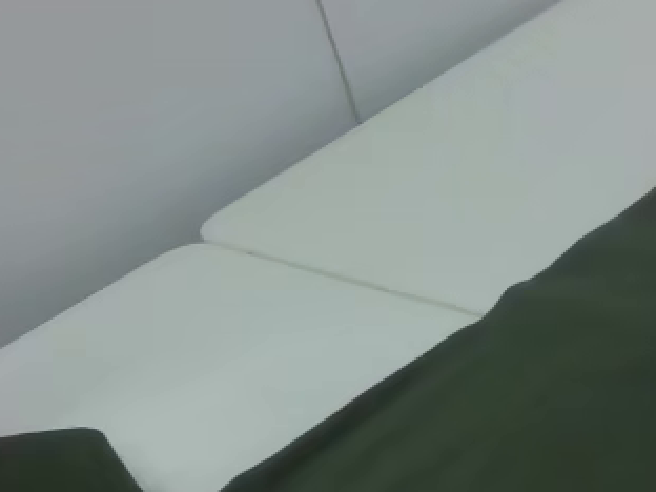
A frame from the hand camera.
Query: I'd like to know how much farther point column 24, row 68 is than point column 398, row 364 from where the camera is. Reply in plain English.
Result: Point column 24, row 68 sits 9 inches further back.
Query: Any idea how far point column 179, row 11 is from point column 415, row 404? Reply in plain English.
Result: Best guess: 17 inches.
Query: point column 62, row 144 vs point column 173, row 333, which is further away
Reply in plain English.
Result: point column 62, row 144
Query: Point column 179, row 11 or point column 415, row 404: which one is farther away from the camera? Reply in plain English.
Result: Point column 179, row 11 is the farther one.
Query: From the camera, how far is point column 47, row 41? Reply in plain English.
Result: The depth is 34 inches.
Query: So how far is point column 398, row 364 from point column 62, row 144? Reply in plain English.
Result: Estimated: 14 inches.
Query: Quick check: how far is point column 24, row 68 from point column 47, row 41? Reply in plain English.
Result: About 1 inch.
